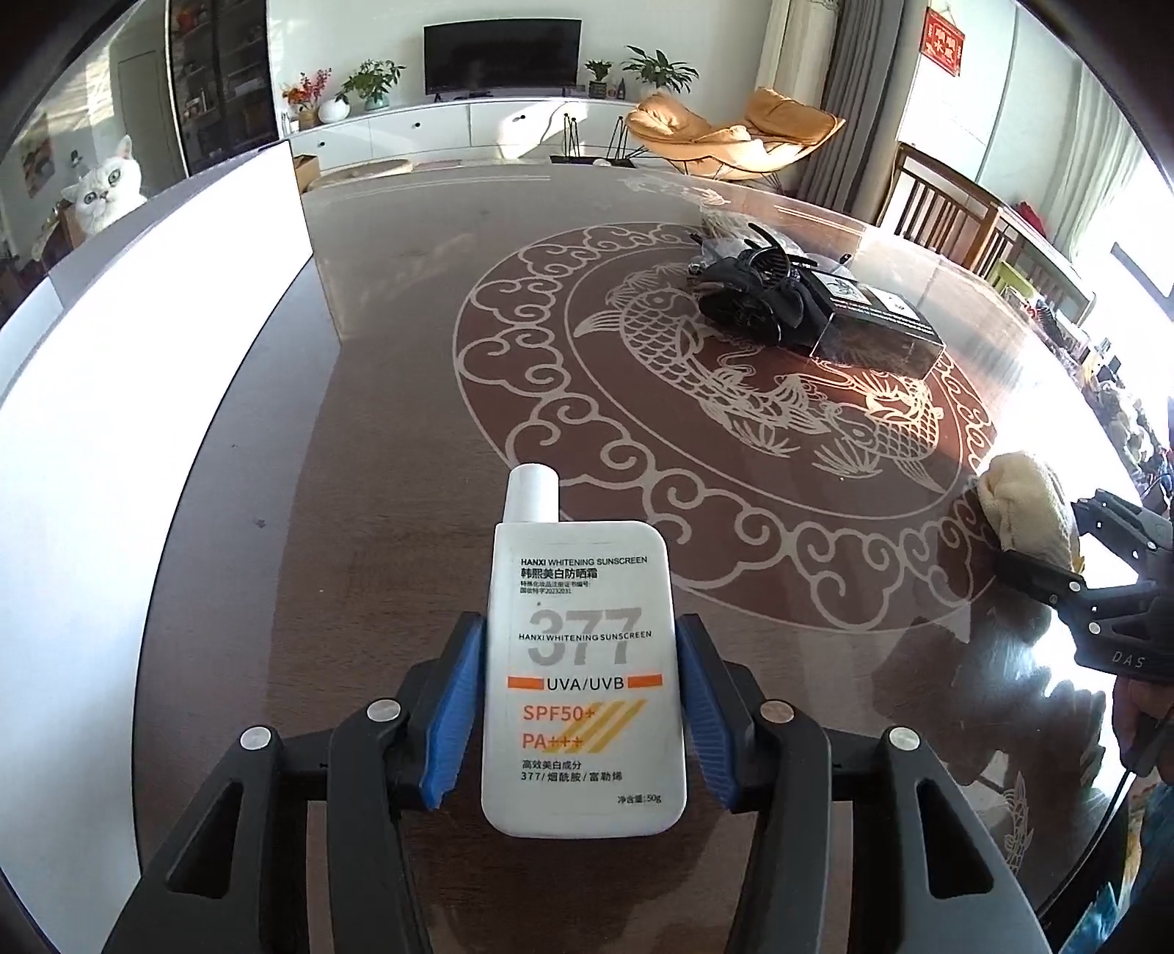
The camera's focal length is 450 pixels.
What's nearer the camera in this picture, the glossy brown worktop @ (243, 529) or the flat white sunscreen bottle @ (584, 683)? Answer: Should be the flat white sunscreen bottle.
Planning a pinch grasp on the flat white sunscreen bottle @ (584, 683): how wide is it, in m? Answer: I'd put it at 0.049 m.
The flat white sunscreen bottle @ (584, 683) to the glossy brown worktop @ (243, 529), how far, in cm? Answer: About 13.9 cm.
